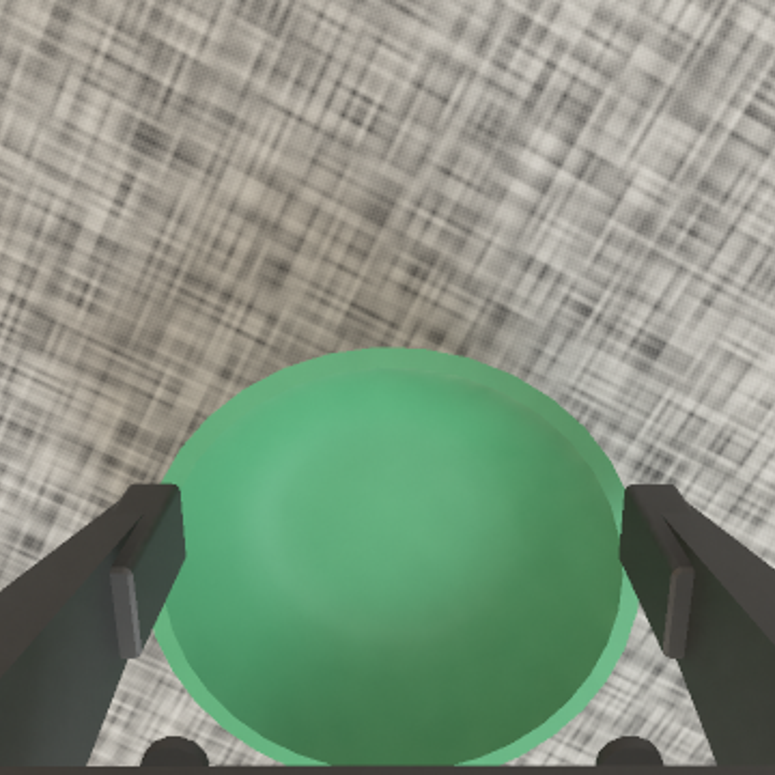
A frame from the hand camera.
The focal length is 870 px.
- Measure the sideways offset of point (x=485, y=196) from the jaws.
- 1.3 cm to the right
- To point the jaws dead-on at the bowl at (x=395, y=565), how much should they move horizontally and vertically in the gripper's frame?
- 0.1 cm to the left and 2.2 cm down
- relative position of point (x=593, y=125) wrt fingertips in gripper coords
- 3.0 cm to the right, 5.4 cm up and 3.0 cm forward
